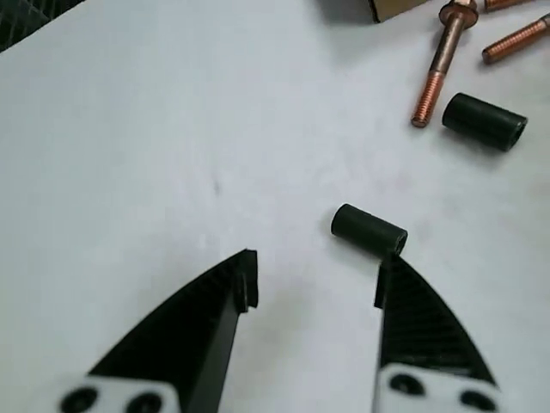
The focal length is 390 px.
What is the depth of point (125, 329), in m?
0.235
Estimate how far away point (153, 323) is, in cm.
9.5
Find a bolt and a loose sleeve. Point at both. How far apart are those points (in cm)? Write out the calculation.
Bolt: pixel (443, 64), depth ~ 20.7 cm
Loose sleeve: pixel (369, 231), depth ~ 18.3 cm
Gap in the image plane ~ 9.8 cm
Depth gap = 20.7 - 18.3 = 2.4 cm
Total distance = sqrt(gap in the image plane**2 + depth gap**2) = sqrt(9.8**2 + 2.4**2) = 10.1 cm
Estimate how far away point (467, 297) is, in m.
0.173
